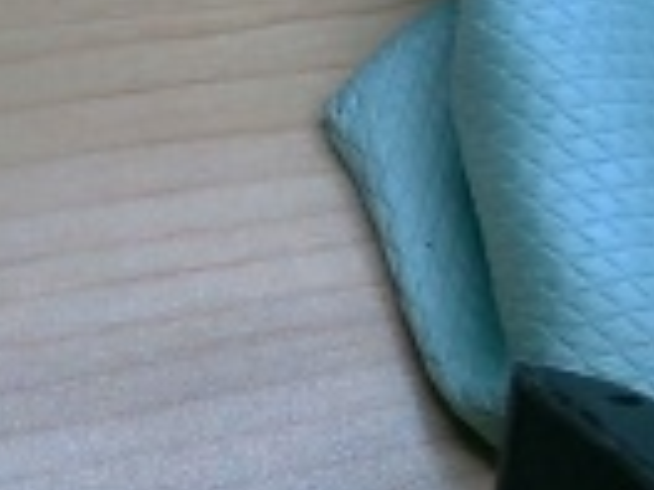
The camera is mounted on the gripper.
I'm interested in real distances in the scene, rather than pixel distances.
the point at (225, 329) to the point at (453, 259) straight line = 27 millimeters
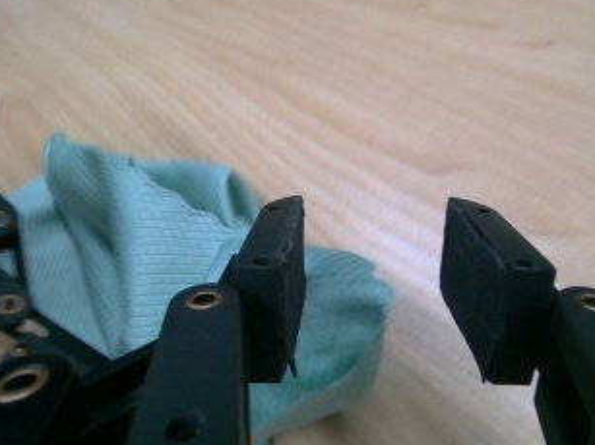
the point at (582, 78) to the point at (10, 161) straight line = 312 millimeters
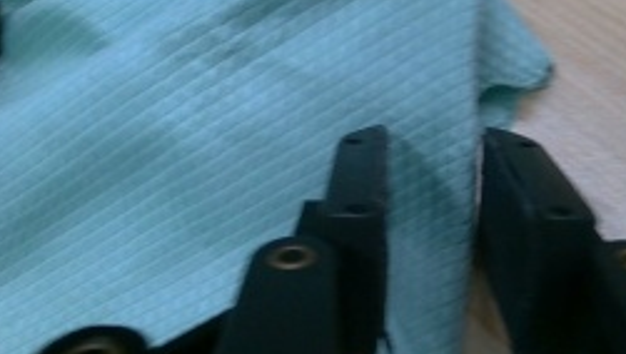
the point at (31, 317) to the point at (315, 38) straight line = 75 millimeters
